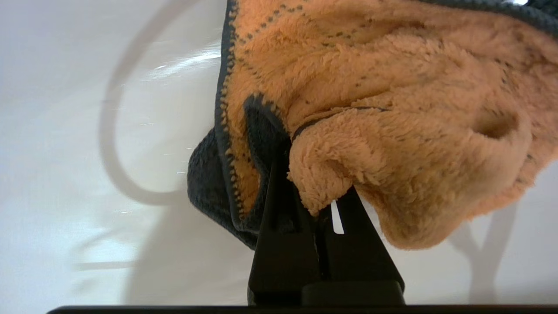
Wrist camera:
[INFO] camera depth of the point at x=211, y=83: 144 mm.
